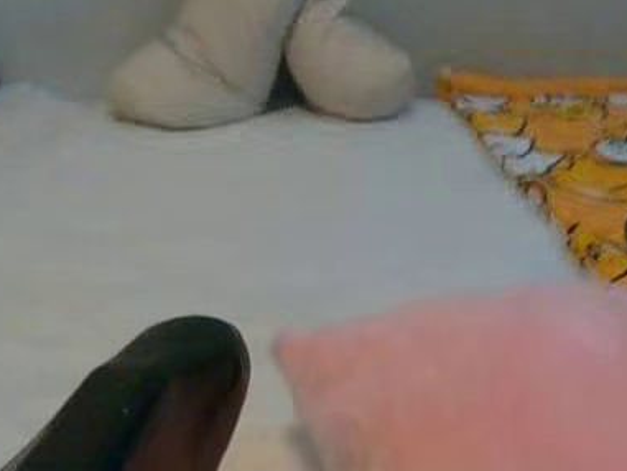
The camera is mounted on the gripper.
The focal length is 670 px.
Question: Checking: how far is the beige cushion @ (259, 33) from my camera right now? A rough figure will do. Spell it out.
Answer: One hundred three centimetres.

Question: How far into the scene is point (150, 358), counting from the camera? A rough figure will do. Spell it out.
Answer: Eight centimetres.

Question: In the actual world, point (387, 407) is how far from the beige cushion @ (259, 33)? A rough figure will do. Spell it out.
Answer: Eighty-two centimetres.

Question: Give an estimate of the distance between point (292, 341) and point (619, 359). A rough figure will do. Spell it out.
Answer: Nineteen centimetres.

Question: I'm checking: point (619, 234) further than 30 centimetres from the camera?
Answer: Yes.

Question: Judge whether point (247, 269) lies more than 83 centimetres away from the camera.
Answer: No.

